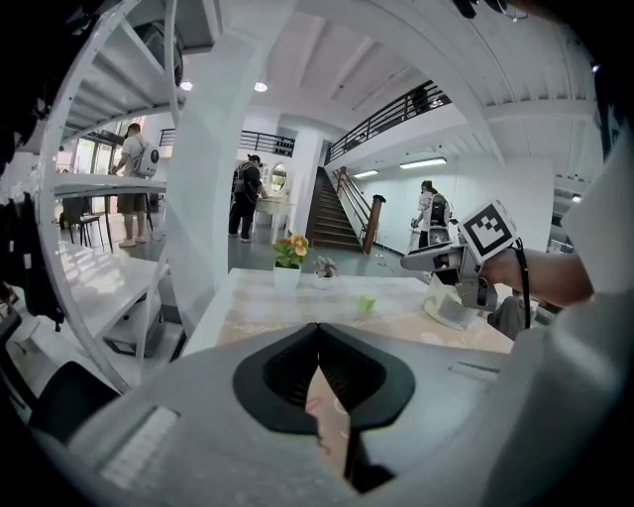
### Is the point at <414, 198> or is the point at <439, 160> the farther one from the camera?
The point at <414, 198>

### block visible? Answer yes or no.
Yes

